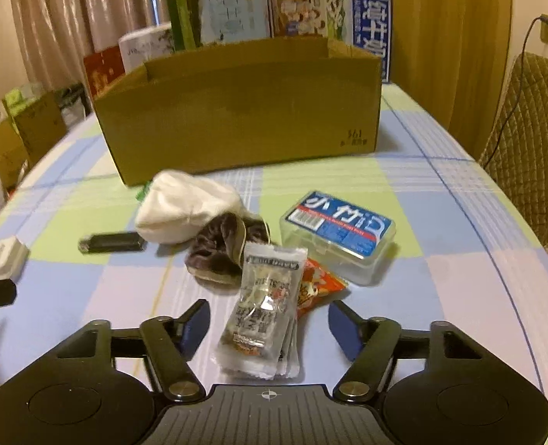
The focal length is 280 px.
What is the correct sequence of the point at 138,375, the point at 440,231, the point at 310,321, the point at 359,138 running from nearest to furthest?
1. the point at 138,375
2. the point at 310,321
3. the point at 440,231
4. the point at 359,138

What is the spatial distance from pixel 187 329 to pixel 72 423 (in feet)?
0.20

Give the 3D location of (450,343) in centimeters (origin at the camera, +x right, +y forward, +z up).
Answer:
(5.5, 7.2, -3.7)

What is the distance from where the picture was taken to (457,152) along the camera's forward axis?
367 millimetres

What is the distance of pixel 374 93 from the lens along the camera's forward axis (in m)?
0.31

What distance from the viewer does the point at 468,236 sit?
0.24 metres

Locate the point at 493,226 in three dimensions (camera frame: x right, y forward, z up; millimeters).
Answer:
(237, 248, -2)

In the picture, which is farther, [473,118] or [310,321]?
[473,118]

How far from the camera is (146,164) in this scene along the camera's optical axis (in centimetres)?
33.3

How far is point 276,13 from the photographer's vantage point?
1.721 feet

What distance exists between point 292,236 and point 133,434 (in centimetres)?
20.4

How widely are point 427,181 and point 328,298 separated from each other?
0.21 m

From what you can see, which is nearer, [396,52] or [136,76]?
[136,76]

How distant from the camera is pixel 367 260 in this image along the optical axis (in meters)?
0.20

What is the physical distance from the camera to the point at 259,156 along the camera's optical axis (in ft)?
1.15

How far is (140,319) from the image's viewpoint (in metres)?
0.20

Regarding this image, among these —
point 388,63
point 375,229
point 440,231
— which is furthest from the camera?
point 388,63

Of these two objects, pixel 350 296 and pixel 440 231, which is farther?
pixel 440 231

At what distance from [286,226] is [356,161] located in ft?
0.56

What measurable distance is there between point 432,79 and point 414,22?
18.3 cm

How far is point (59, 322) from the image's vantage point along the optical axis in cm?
19.5

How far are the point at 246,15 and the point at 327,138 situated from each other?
38.8cm

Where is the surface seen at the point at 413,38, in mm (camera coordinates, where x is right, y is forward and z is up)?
(380, 606, 506)
